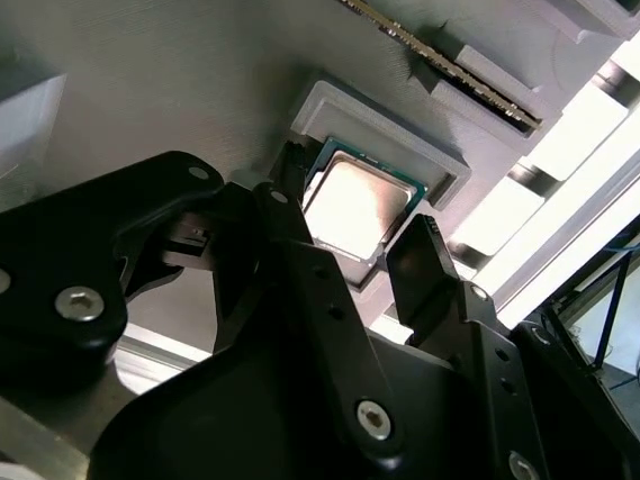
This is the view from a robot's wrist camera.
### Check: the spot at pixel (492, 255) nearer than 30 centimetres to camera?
Yes

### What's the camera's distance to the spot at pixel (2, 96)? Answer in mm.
Roughly 117 millimetres

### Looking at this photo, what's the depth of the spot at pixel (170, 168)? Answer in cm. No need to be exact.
Roughly 10 centimetres

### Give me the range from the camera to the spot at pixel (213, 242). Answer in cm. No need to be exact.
Roughly 11 centimetres

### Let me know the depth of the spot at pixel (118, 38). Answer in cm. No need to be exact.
Roughly 13 centimetres

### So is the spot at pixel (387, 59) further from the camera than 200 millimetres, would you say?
No

